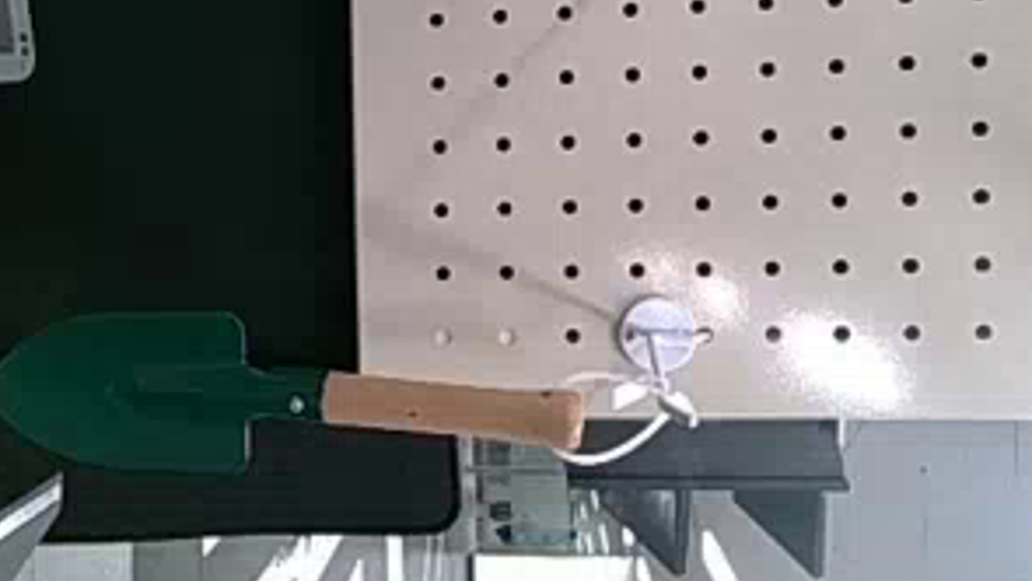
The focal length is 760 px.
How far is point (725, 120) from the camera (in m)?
0.330
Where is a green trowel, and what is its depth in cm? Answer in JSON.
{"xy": [131, 390], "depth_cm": 27.5}
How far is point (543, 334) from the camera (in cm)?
34.0
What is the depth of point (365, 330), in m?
0.350
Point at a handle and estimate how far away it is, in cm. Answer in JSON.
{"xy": [369, 400], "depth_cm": 26.2}
